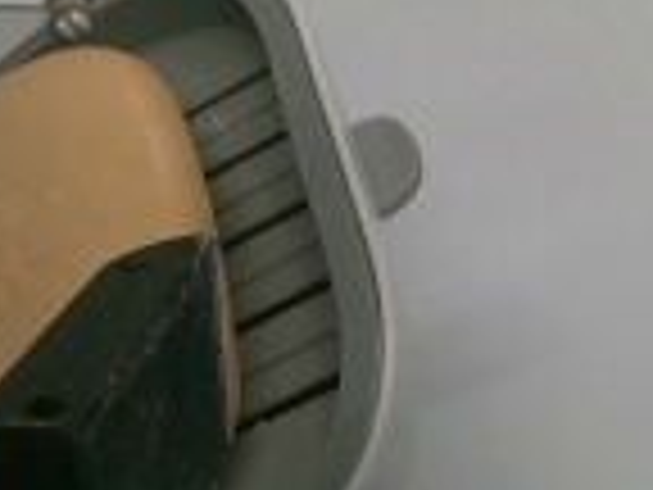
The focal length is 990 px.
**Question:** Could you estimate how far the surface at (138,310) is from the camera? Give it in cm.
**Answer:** About 8.5 centimeters.

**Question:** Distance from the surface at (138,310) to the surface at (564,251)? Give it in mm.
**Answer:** roughly 150 millimeters

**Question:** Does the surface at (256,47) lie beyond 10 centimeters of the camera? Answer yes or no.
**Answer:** yes

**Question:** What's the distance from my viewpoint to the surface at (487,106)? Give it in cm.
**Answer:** That's 24.5 centimeters.

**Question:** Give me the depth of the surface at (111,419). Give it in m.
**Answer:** Close to 0.072 meters.

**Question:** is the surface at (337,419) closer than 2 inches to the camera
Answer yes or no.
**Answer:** no

